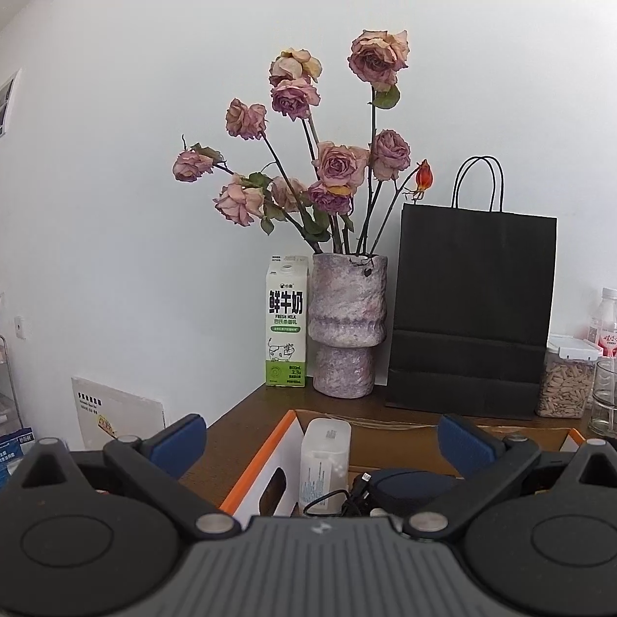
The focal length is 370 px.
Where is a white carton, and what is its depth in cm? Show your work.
Pixel: (286, 279)
Endpoints: (285, 385), (287, 256)
Size in pixels = sqrt((287 - 285)^2 + (385 - 256)^2) = 129 px
Actual size: about 23.4 cm
Distance = focal length * actual size / size in pixels = 370 * 23.4 / 129 = 67.1 cm
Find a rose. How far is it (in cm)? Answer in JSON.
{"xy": [378, 53], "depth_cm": 32.2}
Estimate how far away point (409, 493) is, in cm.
25.3
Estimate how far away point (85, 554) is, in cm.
4.2
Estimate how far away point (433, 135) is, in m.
0.594
